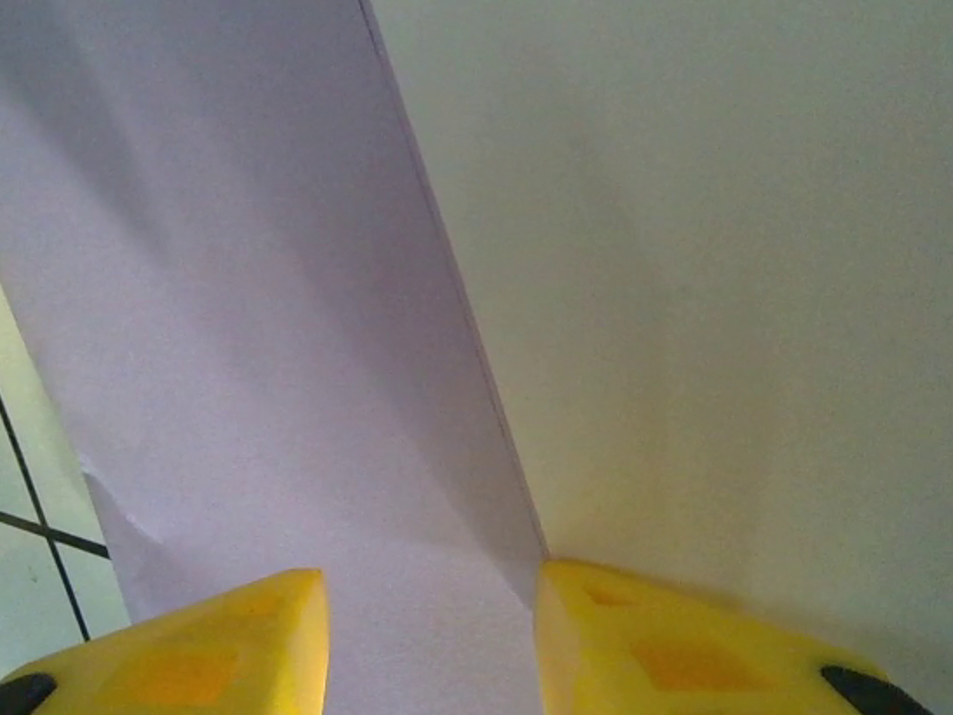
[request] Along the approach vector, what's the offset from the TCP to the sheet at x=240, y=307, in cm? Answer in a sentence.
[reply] The axial distance from the jaws to the sheet at x=240, y=307 is 3 cm.
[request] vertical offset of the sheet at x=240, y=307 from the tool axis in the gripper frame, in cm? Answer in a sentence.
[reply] The up/down move of the end effector in its own frame that lines it up with the sheet at x=240, y=307 is 3 cm up.
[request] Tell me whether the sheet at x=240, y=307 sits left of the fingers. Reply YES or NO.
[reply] YES.
